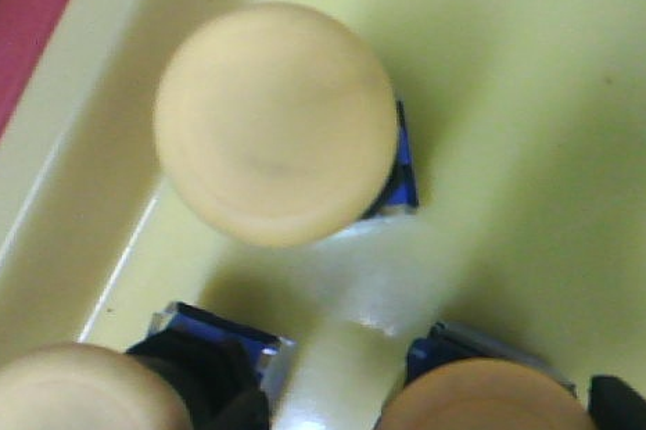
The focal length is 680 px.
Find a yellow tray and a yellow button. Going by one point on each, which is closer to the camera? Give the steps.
Yellow tray: at (638, 110), depth ≈ 18.0 cm
Yellow button: at (275, 119), depth ≈ 10.7 cm
Depths: 10.7 < 18.0
Closer: yellow button
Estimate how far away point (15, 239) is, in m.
0.155
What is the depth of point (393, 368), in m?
0.182
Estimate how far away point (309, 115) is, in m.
0.107
